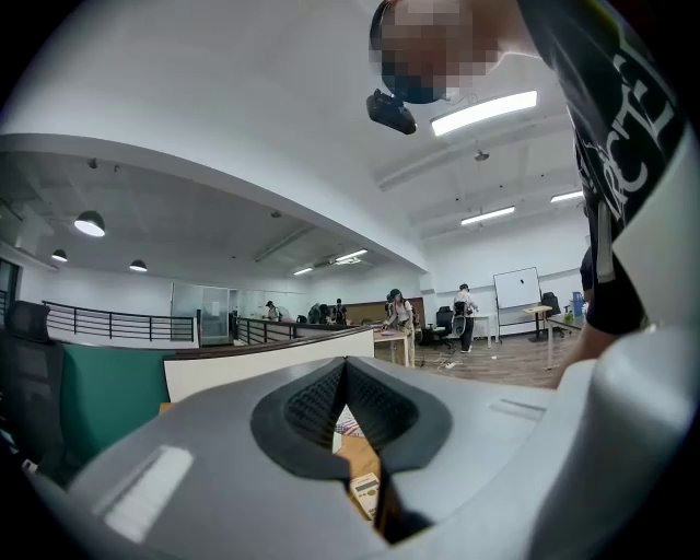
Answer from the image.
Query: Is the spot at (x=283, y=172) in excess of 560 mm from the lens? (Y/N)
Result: Y
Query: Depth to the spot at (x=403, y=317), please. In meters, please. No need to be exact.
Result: That's 2.81 m.
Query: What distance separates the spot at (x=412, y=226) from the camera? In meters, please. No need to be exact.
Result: The spot at (x=412, y=226) sits about 3.61 m away.
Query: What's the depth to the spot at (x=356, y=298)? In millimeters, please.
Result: Close to 4829 mm.
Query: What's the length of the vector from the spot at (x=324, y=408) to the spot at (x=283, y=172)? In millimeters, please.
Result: I get 1584 mm.
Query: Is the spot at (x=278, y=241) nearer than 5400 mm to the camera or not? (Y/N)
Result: Y
